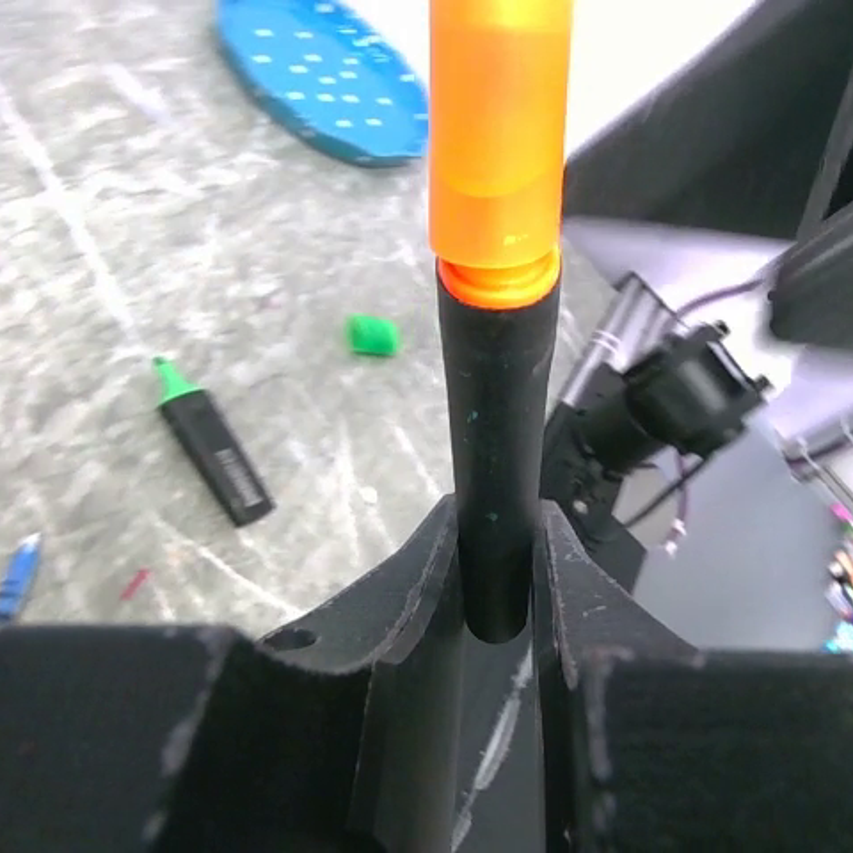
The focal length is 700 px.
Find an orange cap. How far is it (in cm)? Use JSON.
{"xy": [502, 52], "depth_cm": 6.6}
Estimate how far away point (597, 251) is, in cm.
79.9
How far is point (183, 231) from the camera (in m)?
0.42
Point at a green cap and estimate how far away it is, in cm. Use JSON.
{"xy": [370, 336], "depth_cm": 46.7}
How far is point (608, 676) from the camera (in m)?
0.03
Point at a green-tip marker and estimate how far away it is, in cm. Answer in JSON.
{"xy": [189, 409], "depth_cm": 35.4}
